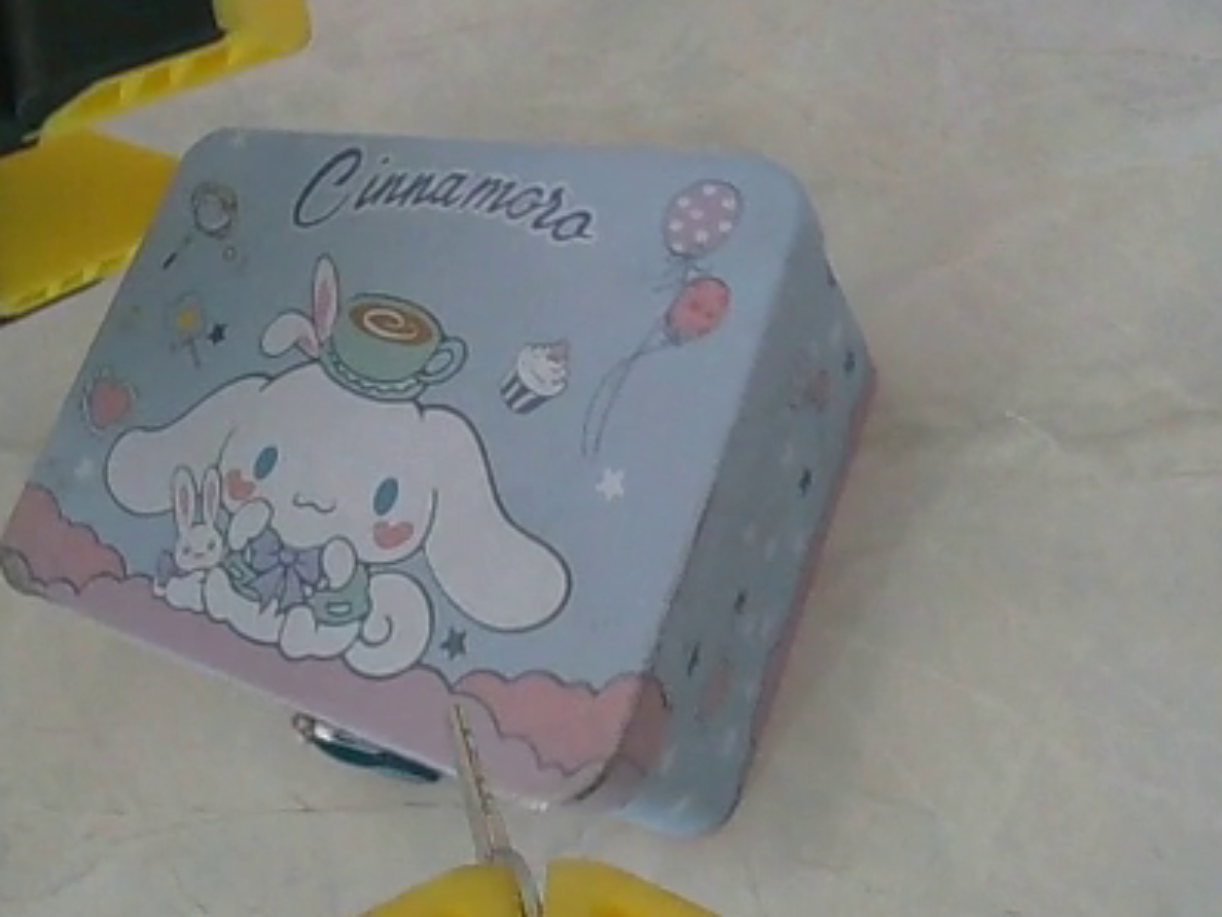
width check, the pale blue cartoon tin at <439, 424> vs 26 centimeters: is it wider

no

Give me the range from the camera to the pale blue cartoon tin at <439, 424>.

24.2 centimeters

